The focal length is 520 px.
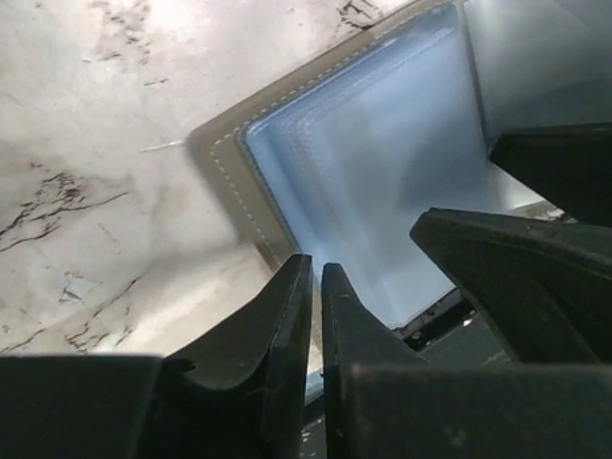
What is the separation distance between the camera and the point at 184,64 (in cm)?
12.8

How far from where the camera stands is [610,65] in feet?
0.502

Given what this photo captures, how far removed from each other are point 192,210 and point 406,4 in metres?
0.085

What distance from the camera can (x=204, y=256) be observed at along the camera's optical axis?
0.520 feet

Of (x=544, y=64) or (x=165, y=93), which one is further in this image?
(x=544, y=64)

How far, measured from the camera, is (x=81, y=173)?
0.430ft

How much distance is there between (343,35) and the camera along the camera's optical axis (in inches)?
5.60

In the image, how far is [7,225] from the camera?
0.130 meters

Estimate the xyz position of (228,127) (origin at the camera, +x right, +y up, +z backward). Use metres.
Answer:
(-0.021, 0.028, -0.141)

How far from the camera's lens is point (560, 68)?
0.518ft

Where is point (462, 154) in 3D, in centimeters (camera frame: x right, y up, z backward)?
(5.3, 2.5, -17.3)

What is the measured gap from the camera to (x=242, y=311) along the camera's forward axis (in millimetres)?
104

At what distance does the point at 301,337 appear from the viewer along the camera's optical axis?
4.89 inches

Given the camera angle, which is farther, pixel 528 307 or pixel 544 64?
pixel 544 64

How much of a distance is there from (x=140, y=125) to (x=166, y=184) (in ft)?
0.059

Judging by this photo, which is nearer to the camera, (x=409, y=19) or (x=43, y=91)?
(x=43, y=91)

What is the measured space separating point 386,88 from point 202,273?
3.08 inches

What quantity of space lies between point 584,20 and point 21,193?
0.530 feet

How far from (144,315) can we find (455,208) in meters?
0.110

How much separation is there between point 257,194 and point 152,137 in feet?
0.116

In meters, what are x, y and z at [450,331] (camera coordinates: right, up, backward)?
(0.067, -0.048, -0.241)
